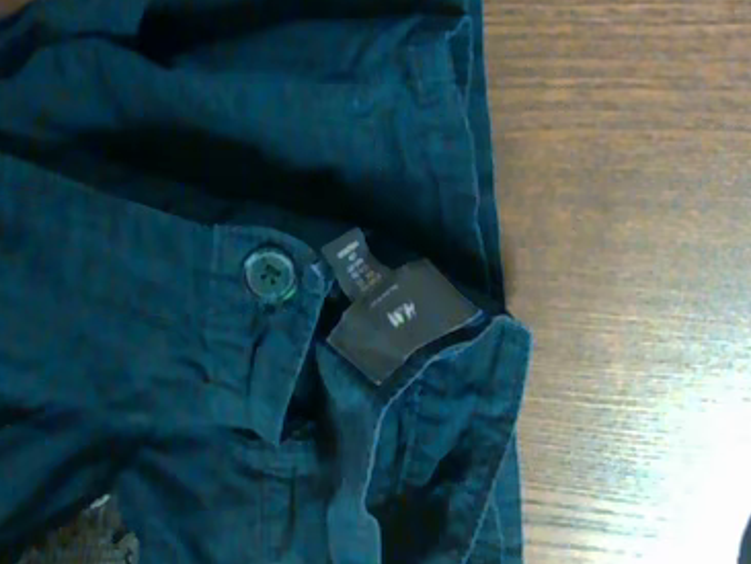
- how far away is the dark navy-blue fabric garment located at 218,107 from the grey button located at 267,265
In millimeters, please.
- Approximately 65 millimeters
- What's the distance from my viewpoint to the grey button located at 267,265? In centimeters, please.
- Approximately 22 centimeters
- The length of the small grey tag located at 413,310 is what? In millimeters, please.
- Approximately 41 millimeters
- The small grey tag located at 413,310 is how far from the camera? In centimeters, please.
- Approximately 21 centimeters
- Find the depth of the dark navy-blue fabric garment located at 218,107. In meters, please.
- Approximately 0.24 meters
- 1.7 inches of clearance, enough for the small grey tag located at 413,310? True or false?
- True
